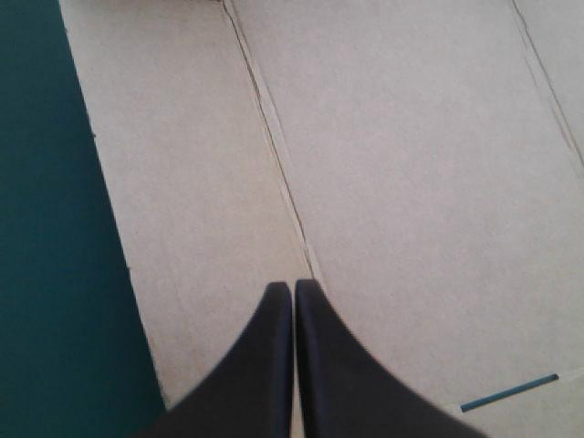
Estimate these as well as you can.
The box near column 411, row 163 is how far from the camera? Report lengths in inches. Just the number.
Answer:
11.0
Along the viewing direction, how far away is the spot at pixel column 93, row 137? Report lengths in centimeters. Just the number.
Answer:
28.0
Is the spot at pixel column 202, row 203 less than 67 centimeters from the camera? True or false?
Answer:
true
